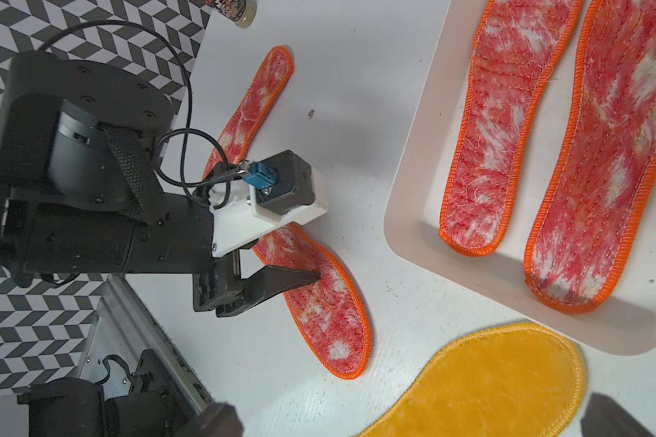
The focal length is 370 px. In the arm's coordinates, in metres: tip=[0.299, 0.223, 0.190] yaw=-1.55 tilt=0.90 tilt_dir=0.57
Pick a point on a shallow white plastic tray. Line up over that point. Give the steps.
Shallow white plastic tray: pixel (399, 208)
Spot straight below the gripper: (538, 351)
Error right in the picture ≈ -0.090 m
Error up in the picture ≈ 0.095 m
Picture right, in the arm's axes = (cos(yaw), sin(yaw)) = (cos(-1.55), sin(-1.55)) = (0.021, -1.000)
Picture up, in the arm's axes = (-sin(yaw), cos(yaw)) = (1.000, 0.021)
Move = error right × picture right + error up × picture up = -0.090 × (0.021, -1.000) + 0.095 × (1.000, 0.021) = (0.093, 0.092) m
New position = tip + move = (0.299, 0.223) + (0.093, 0.092) = (0.392, 0.315) m
Length of the move = √(0.093² + 0.092²) = 0.131 m
Lined up before the move (within 0.02 m)? 0.131 ≥ 0.02, so no
